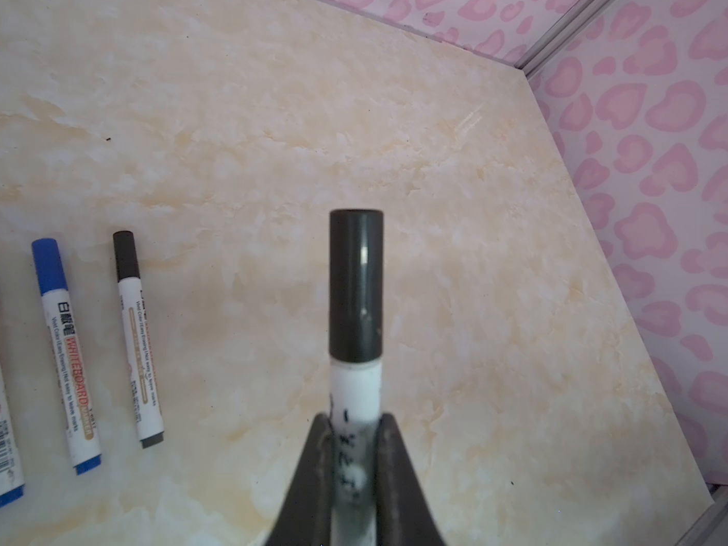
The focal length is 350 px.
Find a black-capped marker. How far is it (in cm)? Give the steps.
Location: (356, 303)
Edge pixels: (330, 376), (380, 377)
Size in pixels = sqrt((380 - 330)^2 + (377 - 376)^2) = 50 px
Physical size: about 1.2 cm
Distance from the camera = focal length * physical size / size in pixels = 350 * 1.2 / 50 = 8.4 cm
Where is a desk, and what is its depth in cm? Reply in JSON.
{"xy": [298, 115], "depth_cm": 38.5}
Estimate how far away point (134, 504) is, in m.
0.21
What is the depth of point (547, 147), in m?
0.63
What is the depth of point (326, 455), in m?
0.08
